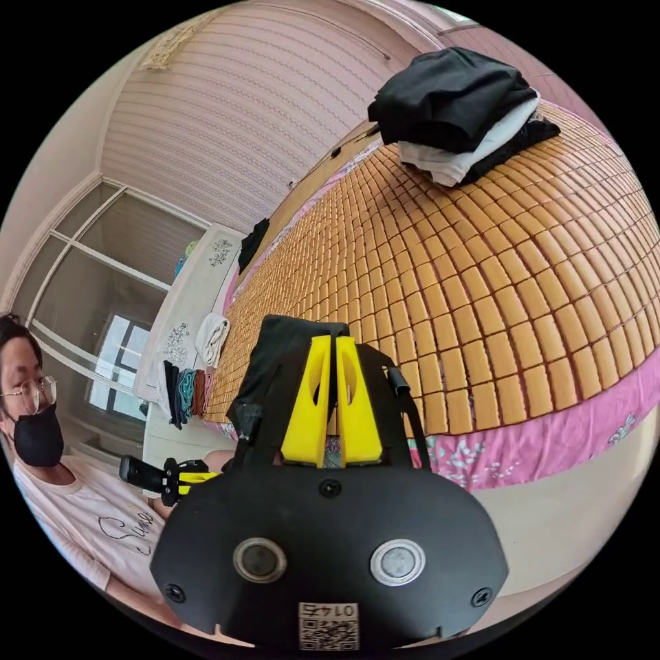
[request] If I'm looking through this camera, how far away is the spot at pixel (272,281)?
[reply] 71.5 cm
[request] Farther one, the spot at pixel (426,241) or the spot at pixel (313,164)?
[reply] the spot at pixel (313,164)
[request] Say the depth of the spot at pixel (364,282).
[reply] 30.4 cm
